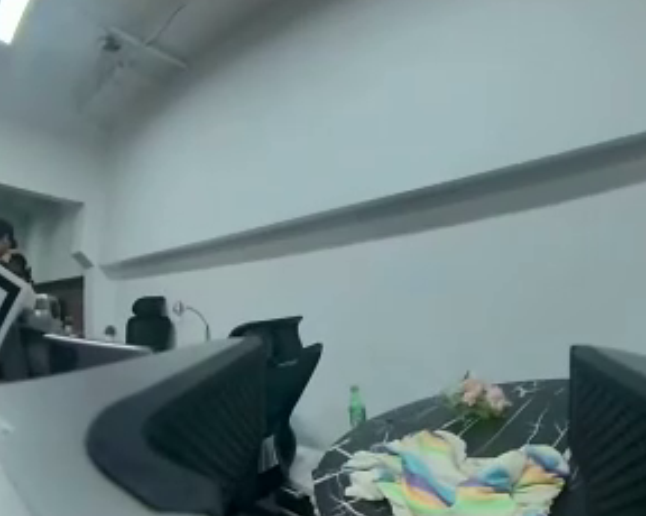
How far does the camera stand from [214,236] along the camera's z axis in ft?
7.310

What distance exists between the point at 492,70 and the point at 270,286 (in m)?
1.663

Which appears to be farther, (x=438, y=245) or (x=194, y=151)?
(x=194, y=151)

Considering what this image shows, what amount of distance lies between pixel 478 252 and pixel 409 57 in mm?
988

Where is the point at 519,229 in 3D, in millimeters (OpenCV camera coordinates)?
(783, -89, 1212)

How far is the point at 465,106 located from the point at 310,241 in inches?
42.62

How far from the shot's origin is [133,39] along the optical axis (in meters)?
2.323

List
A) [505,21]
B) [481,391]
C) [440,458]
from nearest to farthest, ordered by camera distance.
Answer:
1. [440,458]
2. [481,391]
3. [505,21]

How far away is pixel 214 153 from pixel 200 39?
1.171 meters

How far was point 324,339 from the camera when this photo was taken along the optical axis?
1810 mm

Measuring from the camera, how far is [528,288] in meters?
1.187

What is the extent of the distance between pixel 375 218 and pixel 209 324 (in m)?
1.465

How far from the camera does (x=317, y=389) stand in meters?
1.827

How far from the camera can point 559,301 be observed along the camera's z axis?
110.9cm

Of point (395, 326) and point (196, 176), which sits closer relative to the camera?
point (395, 326)

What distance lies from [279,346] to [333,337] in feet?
1.736

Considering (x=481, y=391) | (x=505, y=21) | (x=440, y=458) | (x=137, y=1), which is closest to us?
(x=440, y=458)

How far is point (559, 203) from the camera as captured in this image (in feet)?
3.625

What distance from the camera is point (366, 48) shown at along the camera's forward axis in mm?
1552

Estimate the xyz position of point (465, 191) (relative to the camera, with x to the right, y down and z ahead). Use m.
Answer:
(0.614, -0.277, 1.361)

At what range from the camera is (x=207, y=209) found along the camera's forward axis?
7.547 feet

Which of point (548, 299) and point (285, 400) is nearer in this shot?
point (548, 299)

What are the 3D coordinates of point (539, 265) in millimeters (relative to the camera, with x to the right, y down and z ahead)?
(834, 63, 1160)
